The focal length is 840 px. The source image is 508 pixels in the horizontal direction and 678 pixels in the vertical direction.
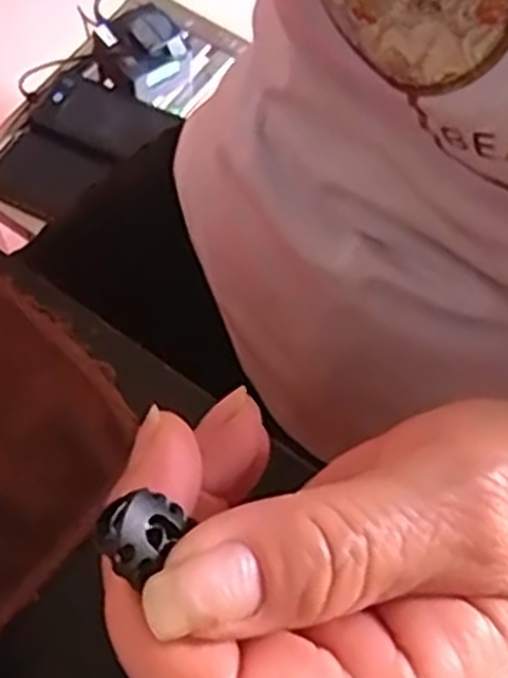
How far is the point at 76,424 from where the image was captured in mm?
233

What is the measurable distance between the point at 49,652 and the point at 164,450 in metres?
0.075

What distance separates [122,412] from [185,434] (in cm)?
6.3

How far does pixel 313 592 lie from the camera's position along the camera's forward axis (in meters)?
0.142

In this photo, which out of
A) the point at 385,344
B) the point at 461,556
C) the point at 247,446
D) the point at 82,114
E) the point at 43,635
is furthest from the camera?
the point at 82,114

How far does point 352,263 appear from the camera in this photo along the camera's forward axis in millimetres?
336

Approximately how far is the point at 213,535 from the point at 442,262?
0.662 ft

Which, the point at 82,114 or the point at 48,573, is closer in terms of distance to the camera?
the point at 48,573

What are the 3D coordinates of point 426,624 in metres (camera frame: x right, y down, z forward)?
(0.031, 0.051, 0.152)

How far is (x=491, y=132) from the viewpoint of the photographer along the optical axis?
0.836ft

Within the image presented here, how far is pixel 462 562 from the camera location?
14.9cm

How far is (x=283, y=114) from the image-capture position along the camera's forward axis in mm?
341

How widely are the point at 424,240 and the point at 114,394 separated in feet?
0.468

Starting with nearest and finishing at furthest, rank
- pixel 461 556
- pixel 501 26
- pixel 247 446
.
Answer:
pixel 461 556
pixel 247 446
pixel 501 26

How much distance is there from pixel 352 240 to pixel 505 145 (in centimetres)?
8.8

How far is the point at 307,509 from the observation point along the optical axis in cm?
14.6

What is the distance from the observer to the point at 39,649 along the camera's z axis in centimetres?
20.7

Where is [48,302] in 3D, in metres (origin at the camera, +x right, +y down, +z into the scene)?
(-0.063, -0.011, 0.249)

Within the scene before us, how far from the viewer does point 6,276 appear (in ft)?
0.833

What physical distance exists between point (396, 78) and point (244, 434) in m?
0.135

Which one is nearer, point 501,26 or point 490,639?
point 490,639

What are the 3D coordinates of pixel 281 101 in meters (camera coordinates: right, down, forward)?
(0.011, -0.095, 0.340)
